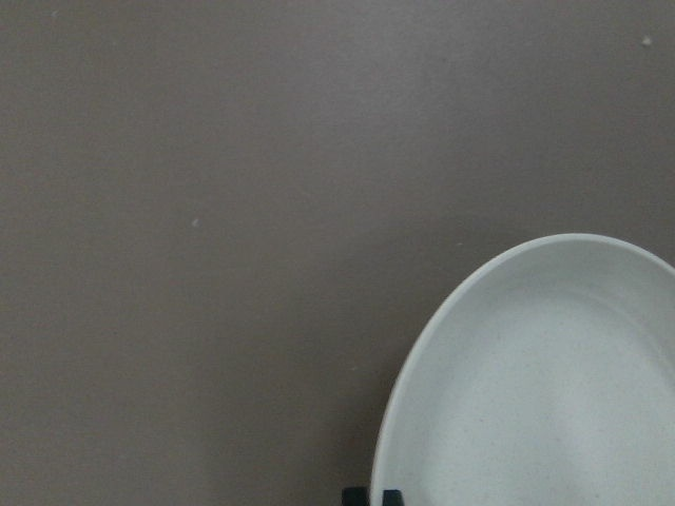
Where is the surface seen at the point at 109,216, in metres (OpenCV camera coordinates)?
(-0.105, -0.018, 0.225)

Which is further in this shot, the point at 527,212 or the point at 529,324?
the point at 527,212

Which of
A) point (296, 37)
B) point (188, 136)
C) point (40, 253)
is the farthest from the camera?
point (296, 37)

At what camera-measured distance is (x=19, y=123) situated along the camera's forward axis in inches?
8.78

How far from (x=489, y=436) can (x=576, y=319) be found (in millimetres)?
69

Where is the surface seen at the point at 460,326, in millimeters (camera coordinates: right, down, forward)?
(50, 29, 201)

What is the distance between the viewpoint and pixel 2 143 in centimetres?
22.0

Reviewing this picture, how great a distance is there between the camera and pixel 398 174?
10.04 inches

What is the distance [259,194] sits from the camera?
0.24m

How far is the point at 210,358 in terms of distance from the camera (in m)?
0.22

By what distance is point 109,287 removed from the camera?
8.68 inches

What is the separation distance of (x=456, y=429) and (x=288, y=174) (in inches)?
5.52

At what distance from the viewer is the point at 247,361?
0.745 ft

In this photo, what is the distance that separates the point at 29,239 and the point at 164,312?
0.218 ft

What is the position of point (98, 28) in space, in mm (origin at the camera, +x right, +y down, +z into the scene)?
(-116, -110, 238)

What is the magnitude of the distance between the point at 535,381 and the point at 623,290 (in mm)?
60

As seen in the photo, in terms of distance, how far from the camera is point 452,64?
0.27 m

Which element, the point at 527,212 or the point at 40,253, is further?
the point at 527,212

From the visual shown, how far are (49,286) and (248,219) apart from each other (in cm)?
9.2

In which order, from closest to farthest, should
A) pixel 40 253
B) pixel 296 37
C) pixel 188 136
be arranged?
1. pixel 40 253
2. pixel 188 136
3. pixel 296 37

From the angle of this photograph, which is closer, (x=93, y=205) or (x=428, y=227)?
(x=93, y=205)

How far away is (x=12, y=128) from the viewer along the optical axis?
0.728 feet
